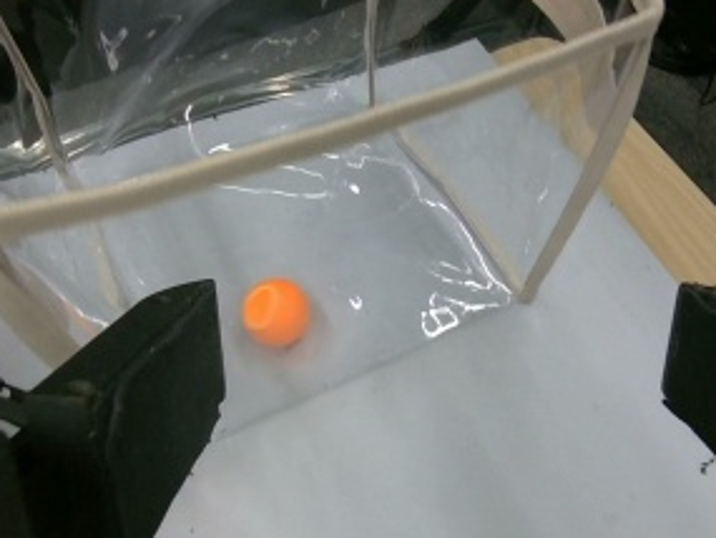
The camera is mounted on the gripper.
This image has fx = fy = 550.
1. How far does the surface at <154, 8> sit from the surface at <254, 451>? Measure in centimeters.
24.4 cm.
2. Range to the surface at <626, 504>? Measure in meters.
0.301 m.
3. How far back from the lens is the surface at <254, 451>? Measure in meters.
0.317 m.
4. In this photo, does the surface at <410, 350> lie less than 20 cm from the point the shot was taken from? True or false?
False.
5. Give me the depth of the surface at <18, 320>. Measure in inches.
6.4 in.
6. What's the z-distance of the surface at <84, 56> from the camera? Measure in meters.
0.302 m.
